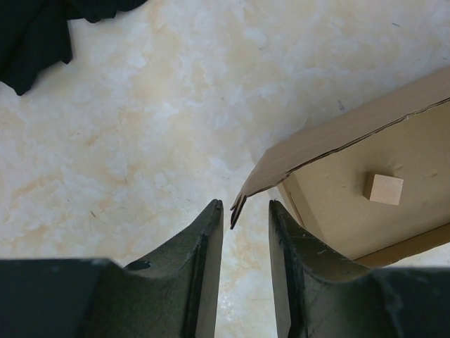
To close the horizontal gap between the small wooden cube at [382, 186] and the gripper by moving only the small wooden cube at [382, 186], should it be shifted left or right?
left
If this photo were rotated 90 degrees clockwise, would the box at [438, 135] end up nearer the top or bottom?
bottom
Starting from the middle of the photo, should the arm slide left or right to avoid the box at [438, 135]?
left
